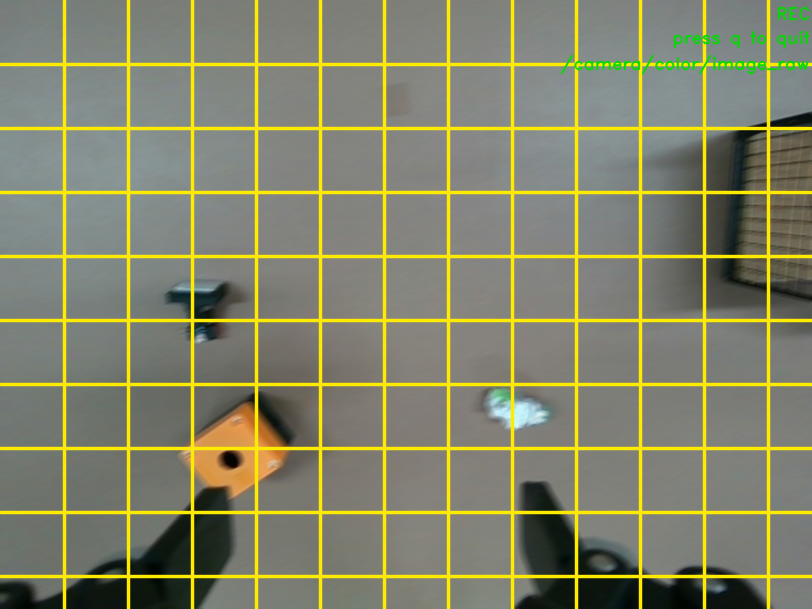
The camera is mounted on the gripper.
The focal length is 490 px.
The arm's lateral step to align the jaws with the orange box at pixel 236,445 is 7 in left.
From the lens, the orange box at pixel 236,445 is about 20 in away.
